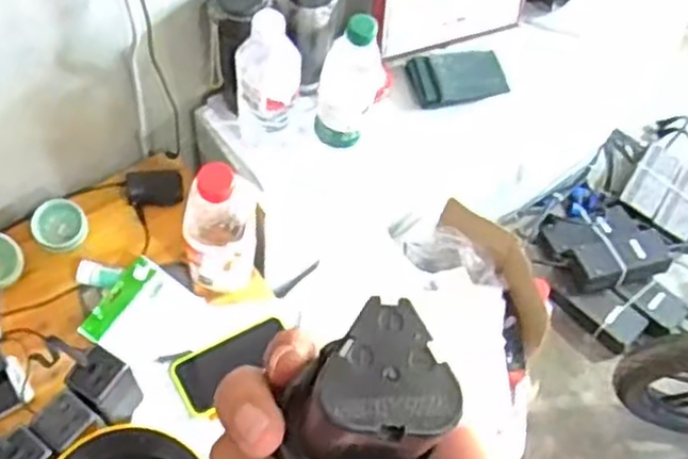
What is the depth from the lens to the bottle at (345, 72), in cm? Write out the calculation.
Edge pixels: (377, 20), (319, 139)
True span across the view ~ 14.9 cm
Span in pixels = sqrt((377 - 319)**2 + (139 - 20)**2) = 132 px
Focal length ~ 800 px
Distance from the camera = focal length * true span / span in pixels = 800 * 14.9 / 132 = 90.3 cm
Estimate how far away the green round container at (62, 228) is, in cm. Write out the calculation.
Edge pixels: (29, 225), (88, 225)
True span across the view ~ 7.2 cm
Span in pixels = 88 - 29 = 59 px
Distance from the camera = focal length * true span / span in pixels = 800 * 7.2 / 59 = 97.6 cm
